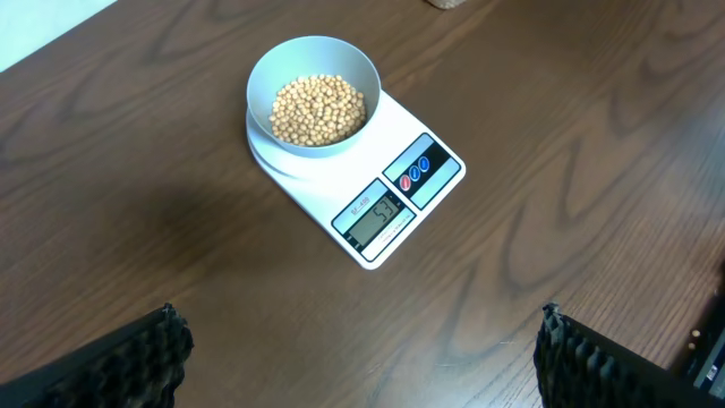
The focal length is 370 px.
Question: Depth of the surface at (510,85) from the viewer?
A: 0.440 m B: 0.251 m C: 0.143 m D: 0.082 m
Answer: A

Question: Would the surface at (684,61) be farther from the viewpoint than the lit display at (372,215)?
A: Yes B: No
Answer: A

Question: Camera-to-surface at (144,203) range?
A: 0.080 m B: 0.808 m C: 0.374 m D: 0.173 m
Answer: C

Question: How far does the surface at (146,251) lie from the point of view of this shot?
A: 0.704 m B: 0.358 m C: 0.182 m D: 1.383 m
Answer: B

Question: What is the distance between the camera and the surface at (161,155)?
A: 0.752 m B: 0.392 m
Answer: B

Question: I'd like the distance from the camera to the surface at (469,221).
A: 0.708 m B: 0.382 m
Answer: B

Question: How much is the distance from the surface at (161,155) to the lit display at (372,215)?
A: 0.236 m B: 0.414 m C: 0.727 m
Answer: A

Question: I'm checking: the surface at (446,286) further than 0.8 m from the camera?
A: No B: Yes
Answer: A

